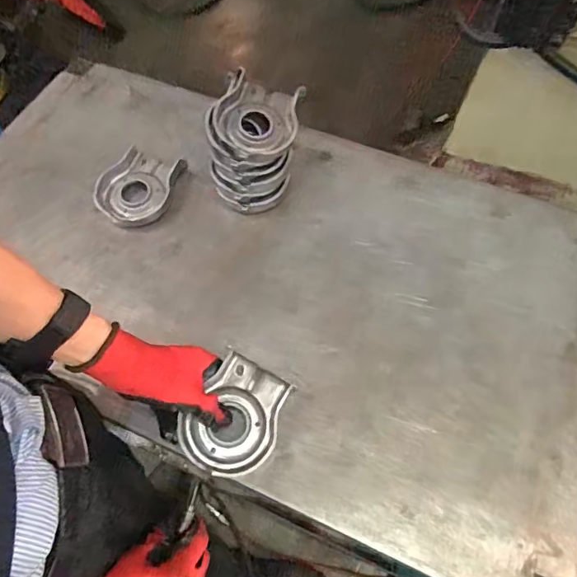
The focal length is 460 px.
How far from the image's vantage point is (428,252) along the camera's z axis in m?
0.626

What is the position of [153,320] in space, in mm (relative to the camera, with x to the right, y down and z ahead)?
(-165, 39, 564)

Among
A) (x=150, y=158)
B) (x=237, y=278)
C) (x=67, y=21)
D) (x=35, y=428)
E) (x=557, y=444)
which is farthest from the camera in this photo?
(x=67, y=21)

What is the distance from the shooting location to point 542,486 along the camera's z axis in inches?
19.04

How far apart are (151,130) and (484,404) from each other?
61.2cm

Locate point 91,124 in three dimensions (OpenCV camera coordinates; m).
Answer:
(-0.323, -0.270, 0.756)

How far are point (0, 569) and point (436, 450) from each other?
1.312 feet

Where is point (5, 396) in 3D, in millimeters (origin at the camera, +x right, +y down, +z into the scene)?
(-217, 83, 350)

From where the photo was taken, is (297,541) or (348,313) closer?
(348,313)

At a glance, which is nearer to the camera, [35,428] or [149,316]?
[35,428]

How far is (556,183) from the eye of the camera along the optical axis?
701mm

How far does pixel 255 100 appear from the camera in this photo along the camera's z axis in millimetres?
627

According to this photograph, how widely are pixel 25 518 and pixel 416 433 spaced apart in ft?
1.226

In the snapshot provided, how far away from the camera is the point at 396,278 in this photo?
609mm

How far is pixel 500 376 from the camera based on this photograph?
0.541 m

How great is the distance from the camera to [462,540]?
0.462m

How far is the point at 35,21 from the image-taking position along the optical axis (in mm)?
1946

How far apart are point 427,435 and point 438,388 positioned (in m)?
0.056

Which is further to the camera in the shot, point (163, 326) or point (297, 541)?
point (297, 541)

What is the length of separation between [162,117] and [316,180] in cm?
27.2

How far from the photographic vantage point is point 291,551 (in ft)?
3.697

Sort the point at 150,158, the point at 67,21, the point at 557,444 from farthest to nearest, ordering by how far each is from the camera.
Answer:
the point at 67,21, the point at 150,158, the point at 557,444

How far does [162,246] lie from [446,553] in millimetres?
486
